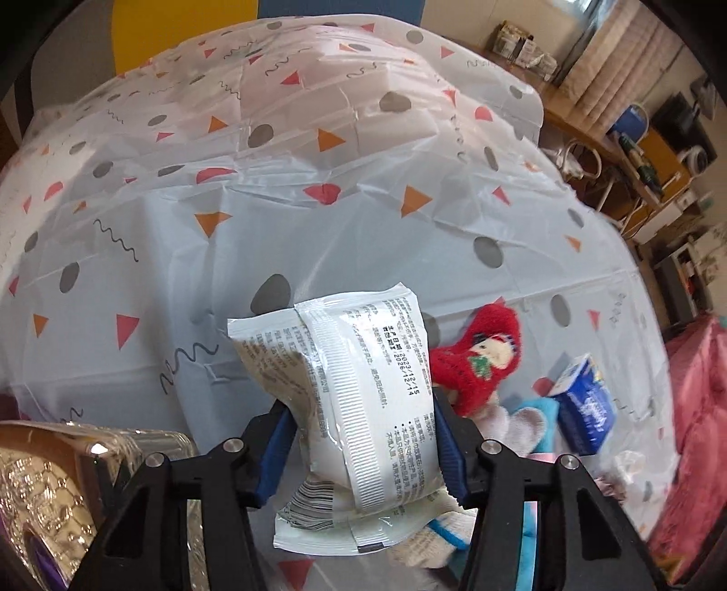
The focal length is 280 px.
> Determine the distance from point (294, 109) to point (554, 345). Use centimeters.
around 35.0cm
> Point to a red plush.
(477, 358)
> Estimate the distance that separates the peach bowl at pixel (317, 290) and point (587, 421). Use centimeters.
I can't find the peach bowl in this picture.
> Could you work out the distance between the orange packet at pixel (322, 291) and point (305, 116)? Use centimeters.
There isn't an orange packet in this view.
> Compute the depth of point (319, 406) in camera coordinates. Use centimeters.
around 9.1cm
